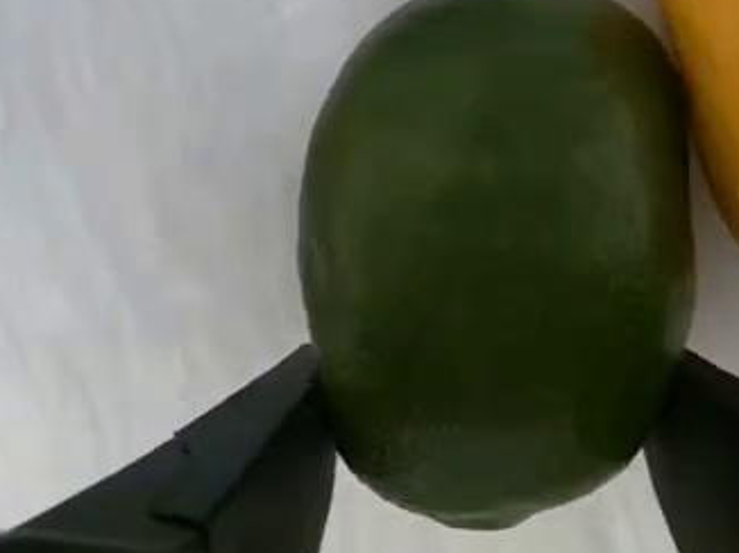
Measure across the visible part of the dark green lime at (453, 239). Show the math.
Physical size ≈ 4.6 cm
Edges: (301, 247), (692, 227)
Apparent size = √((692 - 301)² + (247 - 227)²) = 392 px
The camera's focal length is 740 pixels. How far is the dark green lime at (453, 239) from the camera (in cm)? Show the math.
Depth = focal length × physical size / apparent size = 740 × 4.6 / 392 = 8.7 cm
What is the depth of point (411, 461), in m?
0.089
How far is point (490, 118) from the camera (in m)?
0.079
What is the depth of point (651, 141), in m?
0.081
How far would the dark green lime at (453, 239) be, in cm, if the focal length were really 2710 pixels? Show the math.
Depth = focal length × physical size / apparent size = 2710 × 4.6 / 392 = 31.8 cm
